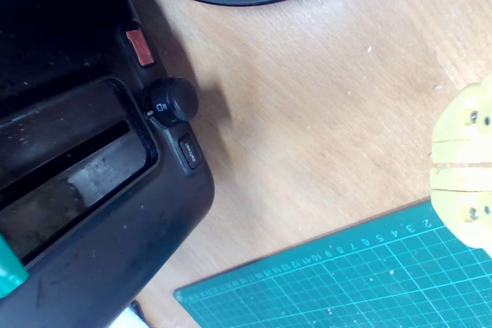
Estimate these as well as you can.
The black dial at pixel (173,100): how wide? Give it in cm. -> ~4.3 cm.
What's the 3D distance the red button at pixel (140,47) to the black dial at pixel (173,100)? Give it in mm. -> ~59 mm.
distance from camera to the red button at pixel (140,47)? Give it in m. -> ~0.305 m.
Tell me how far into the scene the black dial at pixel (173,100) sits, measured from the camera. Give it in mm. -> ~295 mm.
